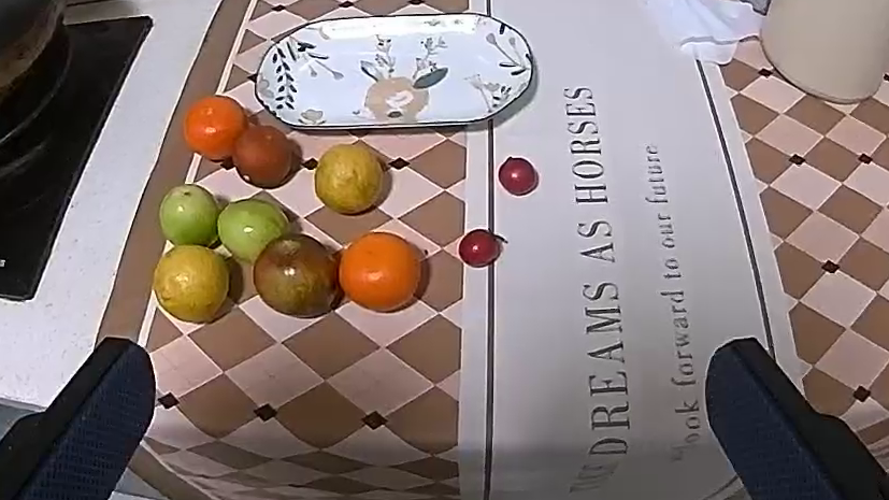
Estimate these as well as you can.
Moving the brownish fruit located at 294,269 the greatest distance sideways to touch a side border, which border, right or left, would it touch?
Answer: right
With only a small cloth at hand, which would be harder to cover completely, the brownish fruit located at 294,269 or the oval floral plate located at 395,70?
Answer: the oval floral plate
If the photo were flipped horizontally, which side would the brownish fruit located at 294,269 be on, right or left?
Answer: right
